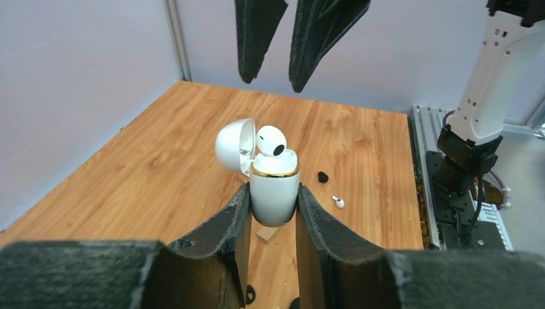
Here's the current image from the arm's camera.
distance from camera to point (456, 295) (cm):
3
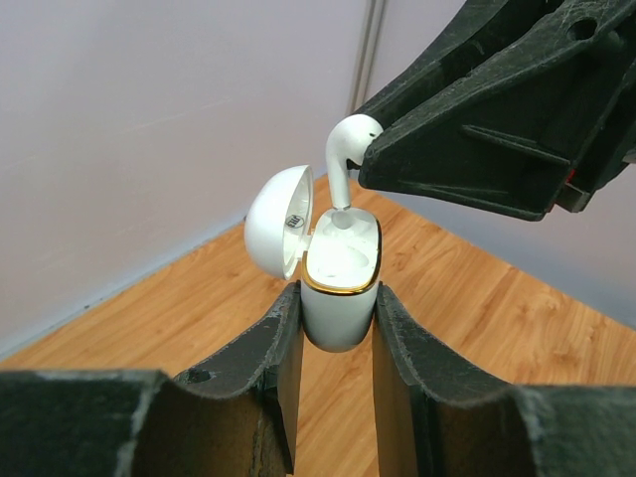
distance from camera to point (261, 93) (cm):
72
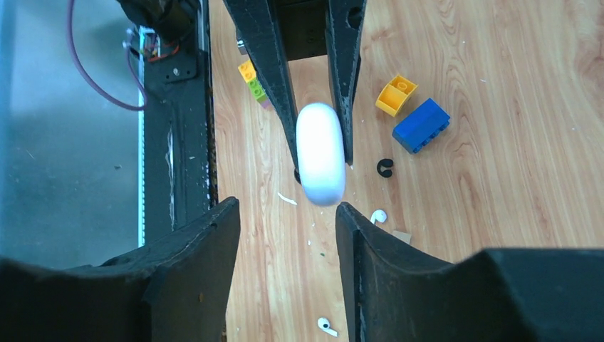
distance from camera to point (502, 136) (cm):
41
